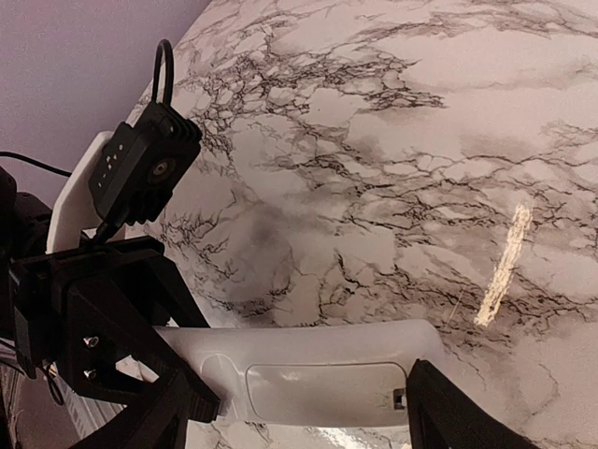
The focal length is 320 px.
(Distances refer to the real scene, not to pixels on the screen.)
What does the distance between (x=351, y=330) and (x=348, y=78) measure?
231mm

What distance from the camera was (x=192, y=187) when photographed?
33.2cm

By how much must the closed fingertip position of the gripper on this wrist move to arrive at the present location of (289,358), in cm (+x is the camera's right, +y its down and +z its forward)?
(-0.3, -0.1, 1.7)

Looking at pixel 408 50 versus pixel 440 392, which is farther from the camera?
pixel 408 50

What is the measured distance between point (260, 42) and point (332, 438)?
426 millimetres

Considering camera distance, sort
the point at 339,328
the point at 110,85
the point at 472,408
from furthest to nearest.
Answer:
the point at 110,85 > the point at 339,328 > the point at 472,408

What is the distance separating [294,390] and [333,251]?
0.394ft

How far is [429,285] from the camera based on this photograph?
175 millimetres

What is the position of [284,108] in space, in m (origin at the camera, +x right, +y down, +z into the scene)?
(-0.007, -0.108, 0.297)

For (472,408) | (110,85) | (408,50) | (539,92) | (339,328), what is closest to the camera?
(472,408)

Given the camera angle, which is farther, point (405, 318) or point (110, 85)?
point (110, 85)

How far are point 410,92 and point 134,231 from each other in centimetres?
34.3

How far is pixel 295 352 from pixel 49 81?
655 millimetres

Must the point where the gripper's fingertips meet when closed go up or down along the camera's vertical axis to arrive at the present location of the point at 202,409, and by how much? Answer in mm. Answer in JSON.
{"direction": "down", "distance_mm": 27}

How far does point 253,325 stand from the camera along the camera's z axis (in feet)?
0.756

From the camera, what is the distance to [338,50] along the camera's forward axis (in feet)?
0.947

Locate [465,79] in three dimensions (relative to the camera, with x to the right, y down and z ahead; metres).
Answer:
(0.133, -0.108, 0.205)

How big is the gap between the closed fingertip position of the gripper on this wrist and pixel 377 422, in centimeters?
3.7

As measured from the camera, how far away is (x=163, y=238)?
32.9cm

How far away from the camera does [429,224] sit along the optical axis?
188mm

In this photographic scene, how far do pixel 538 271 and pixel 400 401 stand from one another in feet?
0.377

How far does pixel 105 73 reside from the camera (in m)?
0.530

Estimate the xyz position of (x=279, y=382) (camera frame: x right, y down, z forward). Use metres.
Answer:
(-0.005, 0.060, 0.110)

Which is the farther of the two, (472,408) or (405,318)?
(405,318)

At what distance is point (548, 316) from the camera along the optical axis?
0.131m

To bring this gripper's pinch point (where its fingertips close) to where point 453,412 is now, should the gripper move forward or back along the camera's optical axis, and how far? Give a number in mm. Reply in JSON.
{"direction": "back", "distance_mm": 31}

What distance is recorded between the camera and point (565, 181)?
146 mm
